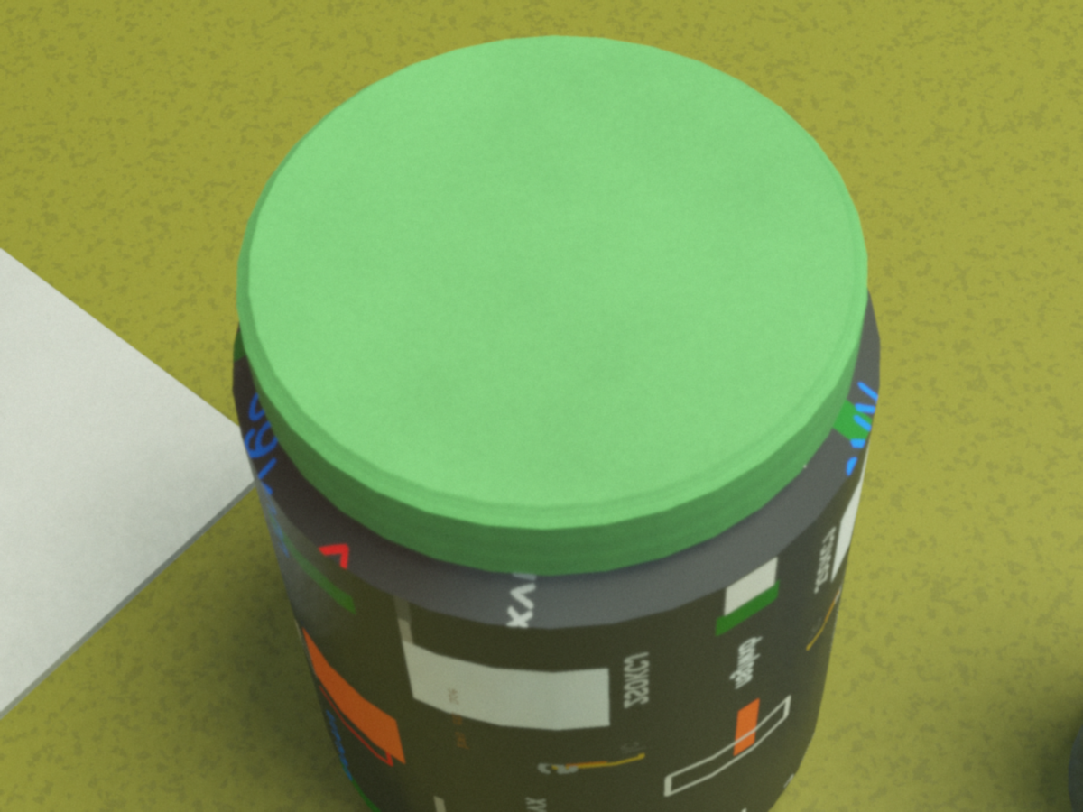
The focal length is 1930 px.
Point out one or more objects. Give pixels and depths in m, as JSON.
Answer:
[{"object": "jar", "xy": [560, 427], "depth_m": 0.234}]

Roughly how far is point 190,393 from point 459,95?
0.446 ft

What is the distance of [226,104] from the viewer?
1.415ft

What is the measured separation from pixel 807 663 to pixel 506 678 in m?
0.06

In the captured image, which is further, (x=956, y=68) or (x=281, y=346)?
(x=956, y=68)

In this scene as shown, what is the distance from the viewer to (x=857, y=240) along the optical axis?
251 mm

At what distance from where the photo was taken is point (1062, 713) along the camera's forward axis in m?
0.34

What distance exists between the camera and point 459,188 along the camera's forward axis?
257mm

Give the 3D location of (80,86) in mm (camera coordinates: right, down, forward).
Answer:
(-104, -72, 436)

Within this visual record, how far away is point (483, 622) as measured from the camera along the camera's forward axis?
0.24 metres

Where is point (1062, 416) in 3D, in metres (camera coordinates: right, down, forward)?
(0.101, 0.002, 0.375)

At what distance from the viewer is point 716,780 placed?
11.56 inches

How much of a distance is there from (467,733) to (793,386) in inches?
2.85

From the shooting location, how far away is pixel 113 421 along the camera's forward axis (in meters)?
0.38

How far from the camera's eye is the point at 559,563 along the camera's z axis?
0.23 metres

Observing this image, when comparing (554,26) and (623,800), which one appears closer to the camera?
(623,800)

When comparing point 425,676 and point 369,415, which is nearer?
point 369,415
